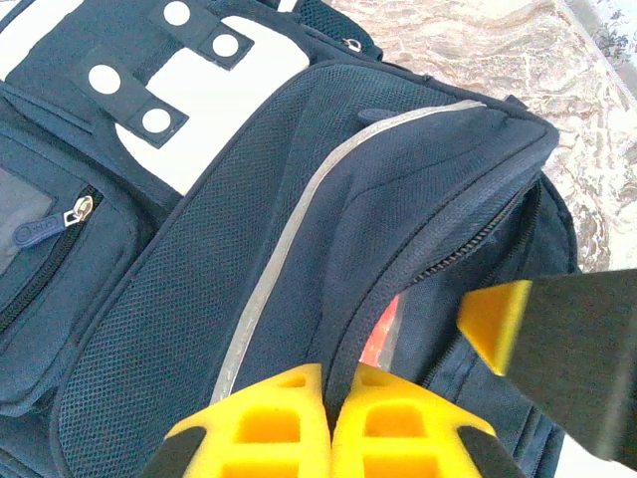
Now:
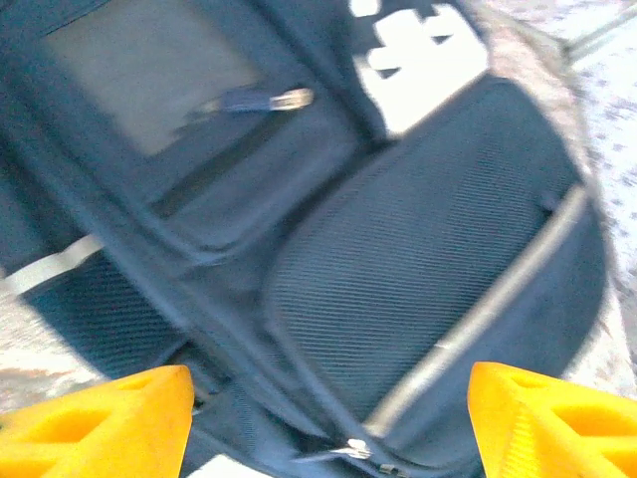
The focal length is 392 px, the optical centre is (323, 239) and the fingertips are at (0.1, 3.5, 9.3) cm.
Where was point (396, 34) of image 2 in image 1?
[175, 82]
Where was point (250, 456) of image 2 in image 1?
out of view
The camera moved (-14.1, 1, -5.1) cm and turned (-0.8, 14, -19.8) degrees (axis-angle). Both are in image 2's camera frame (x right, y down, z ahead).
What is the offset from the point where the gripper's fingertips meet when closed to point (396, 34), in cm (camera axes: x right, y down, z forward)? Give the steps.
Match in image 1: (175, 82)
Lens distortion: small
With the camera's turn undone = (175, 82) rotated by (0.8, -14, 19.8) degrees = (128, -6)
Shift in x = 128 - 396 = -268 px
Pixels from centre = 128 - 323 = -195 px
Depth = (focal length * move right - pixels from centre * move ahead) / shift = (392 * (-14.1) - (-195) * (-5.1)) / (-268) = (-5527.2 - 994.5) / (-268) = -6521.7 / (-268) = 24.3 cm
Right of the camera ≈ 4.6 cm
Down from the camera ≈ -12.9 cm
Offset = (right, down, depth) - fingertips = (4.6, -12.9, 24.3) - (0.1, 3.5, 9.3) = (4.5, -16.4, 15.0) cm
Between the fingers? no
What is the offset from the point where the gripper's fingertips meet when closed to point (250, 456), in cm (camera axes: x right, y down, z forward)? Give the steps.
Match in image 1: out of view, so can't triangulate
Depth by eye ≈ 22.3 cm
Right of the camera ≈ -4.2 cm
Down from the camera ≈ 12.5 cm
Offset = (right, down, depth) - fingertips = (-4.2, 12.5, 22.3) - (0.1, 3.5, 9.3) = (-4.3, 9.0, 13.0) cm
Between the fingers? no
